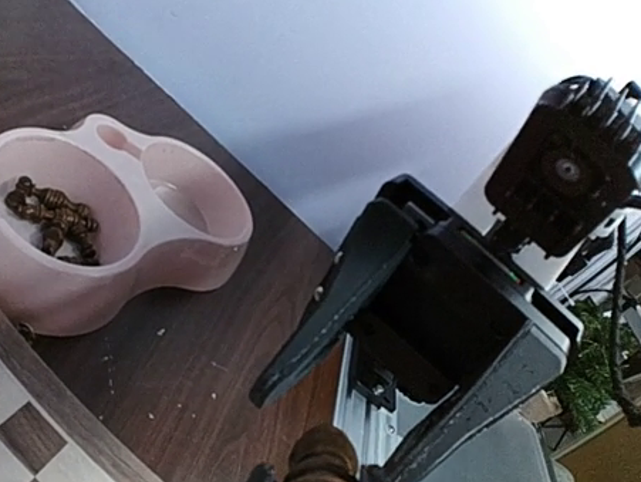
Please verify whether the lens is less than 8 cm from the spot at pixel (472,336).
No
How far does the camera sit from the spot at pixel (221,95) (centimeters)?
Around 69.9 cm
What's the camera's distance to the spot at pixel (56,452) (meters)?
Around 0.204 m
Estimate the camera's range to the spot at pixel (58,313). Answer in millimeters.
Around 267 mm
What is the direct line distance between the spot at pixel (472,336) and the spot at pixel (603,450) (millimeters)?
Around 3103 mm
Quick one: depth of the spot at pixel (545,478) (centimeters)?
Around 73.8 cm
